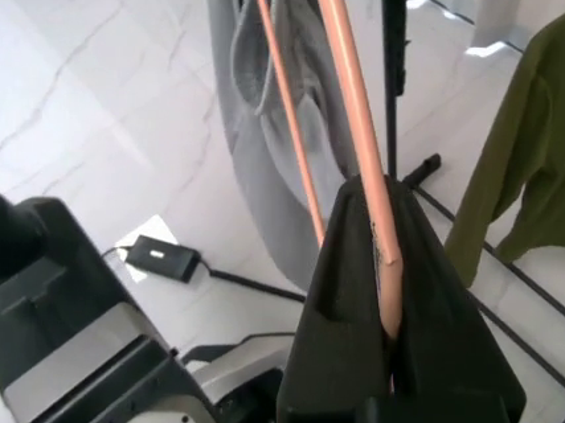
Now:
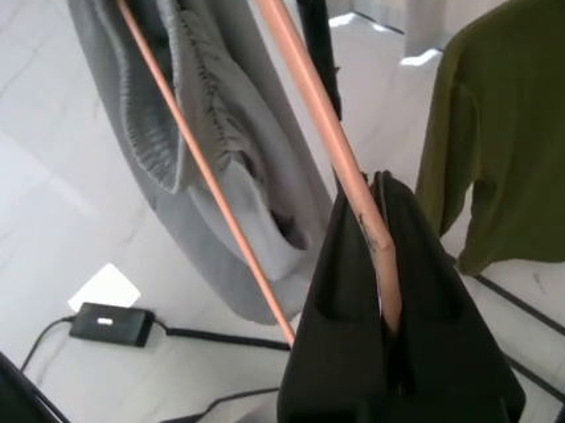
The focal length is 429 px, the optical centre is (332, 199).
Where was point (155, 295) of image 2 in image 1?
[202, 238]
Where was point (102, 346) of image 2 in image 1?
[152, 276]
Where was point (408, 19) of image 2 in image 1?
[480, 9]
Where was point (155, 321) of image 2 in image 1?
[201, 262]
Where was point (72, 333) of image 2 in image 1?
[127, 260]
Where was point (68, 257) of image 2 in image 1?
[130, 193]
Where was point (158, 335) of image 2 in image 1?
[201, 274]
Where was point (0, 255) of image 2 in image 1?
[72, 183]
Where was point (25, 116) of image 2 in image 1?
[107, 62]
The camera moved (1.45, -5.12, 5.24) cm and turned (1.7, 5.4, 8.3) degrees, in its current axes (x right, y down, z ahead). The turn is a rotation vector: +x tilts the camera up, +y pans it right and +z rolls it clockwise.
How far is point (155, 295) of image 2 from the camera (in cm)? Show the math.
Match in image 1: (202, 238)
Lens distortion: small
Without the rotation = (202, 238) rotated by (-1.7, -5.4, -8.3) degrees = (164, 274)
Disparity in y = 274 - 295 = -21 px
Pixels from centre = 274 - 199 = 75 px
Depth = (focal length * move down - pixels from centre * move ahead) / disparity = (429 * (-5.12) - 75 * 5.24) / (-21) = (-2196.48 - 393) / (-21) = -2589.48 / (-21) = 123.3 cm
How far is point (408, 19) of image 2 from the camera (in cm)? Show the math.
Match in image 1: (480, 9)
Lens distortion: small
Without the rotation = (480, 9) rotated by (-1.7, -5.4, -8.3) degrees = (408, 13)
Disparity in y = 13 - 19 = -6 px, too small to triangulate
Estimated depth ~ 144.9 cm
